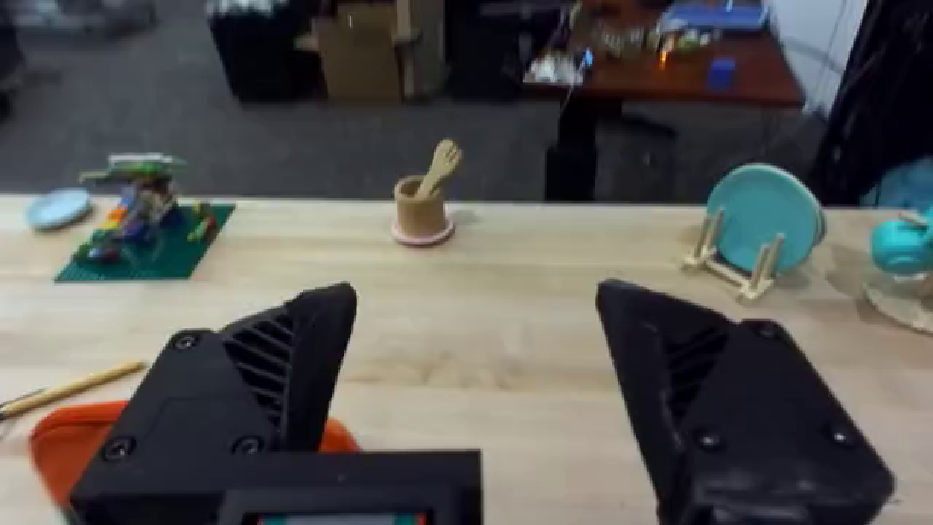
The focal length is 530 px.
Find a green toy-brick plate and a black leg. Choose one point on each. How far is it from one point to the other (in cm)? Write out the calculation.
Green toy-brick plate: pixel (164, 260), depth ≈ 64.6 cm
Black leg: pixel (572, 153), depth ≈ 154.0 cm
Offset across the image ≈ 72.5 cm
Depth offset = 154.0 - 64.6 = 89.4 cm
Straight-line distance = √(offset across the image² + depth offset²) = √(72.5² + 89.4²) = 115.1 cm
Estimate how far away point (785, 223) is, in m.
0.539
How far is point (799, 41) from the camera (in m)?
2.136
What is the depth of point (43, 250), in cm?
67.7
